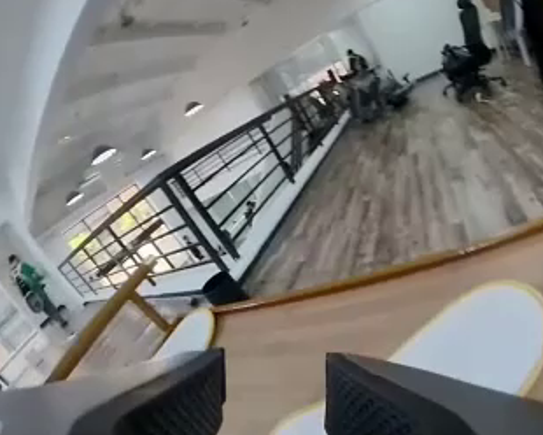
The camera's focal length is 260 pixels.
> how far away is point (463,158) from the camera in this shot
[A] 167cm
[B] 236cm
A
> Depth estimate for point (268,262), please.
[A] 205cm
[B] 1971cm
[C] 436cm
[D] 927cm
A
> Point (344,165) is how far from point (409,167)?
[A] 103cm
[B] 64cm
A
